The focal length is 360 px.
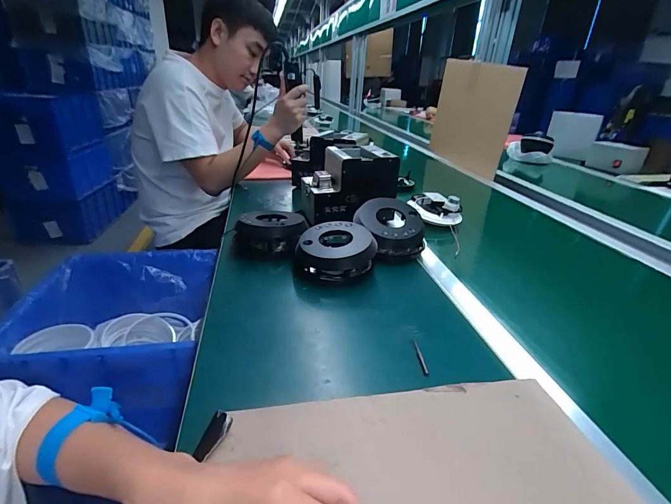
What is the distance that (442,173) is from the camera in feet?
4.479

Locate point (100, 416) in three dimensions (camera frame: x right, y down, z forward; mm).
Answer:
(-187, 130, 285)

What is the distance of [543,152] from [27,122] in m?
2.465

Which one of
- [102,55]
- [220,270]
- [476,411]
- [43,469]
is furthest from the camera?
[102,55]

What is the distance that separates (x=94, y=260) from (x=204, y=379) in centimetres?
80.4

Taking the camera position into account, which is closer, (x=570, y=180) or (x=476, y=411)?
(x=476, y=411)

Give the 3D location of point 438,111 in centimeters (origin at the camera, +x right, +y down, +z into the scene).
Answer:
(46.5, -63.2, 161.0)

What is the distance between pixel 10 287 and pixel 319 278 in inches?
57.65

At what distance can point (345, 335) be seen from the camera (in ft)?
1.462

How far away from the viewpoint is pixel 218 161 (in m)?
0.959

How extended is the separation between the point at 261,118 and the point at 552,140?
1.763m

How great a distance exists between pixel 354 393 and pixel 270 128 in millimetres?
886

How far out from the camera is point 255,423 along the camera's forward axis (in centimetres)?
32.9

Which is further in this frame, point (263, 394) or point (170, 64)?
point (170, 64)

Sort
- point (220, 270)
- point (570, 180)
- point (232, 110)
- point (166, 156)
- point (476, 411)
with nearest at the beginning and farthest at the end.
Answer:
point (476, 411)
point (220, 270)
point (166, 156)
point (232, 110)
point (570, 180)

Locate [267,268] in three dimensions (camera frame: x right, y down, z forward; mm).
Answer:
(-113, 27, 594)

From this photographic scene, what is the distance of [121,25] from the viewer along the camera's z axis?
7.360 ft

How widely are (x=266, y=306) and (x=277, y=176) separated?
700mm

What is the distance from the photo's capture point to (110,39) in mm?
2268

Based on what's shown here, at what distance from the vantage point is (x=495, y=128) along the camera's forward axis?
1446mm

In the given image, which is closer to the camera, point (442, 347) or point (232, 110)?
point (442, 347)

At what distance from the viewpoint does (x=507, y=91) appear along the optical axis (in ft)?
3.929

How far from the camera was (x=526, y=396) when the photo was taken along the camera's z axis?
0.369 metres
